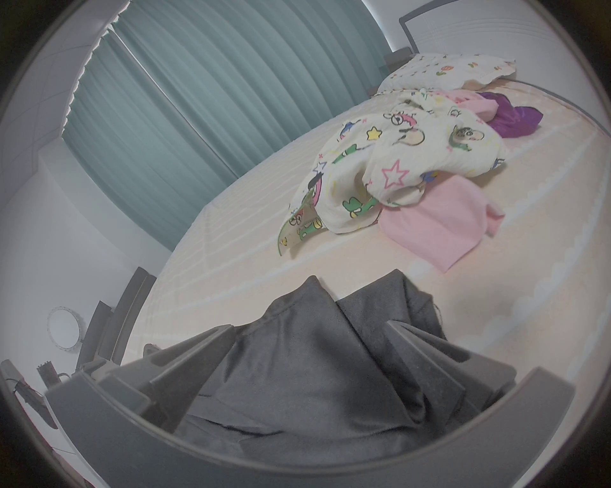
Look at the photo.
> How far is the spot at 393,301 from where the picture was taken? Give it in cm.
11.4 centimetres.
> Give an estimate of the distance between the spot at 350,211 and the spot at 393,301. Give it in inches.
3.8 inches.
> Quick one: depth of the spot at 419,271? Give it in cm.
12.8 centimetres.
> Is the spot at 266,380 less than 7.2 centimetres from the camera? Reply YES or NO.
NO.
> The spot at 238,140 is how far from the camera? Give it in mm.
1200 millimetres.
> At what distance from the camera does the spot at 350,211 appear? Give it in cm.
16.8 centimetres.
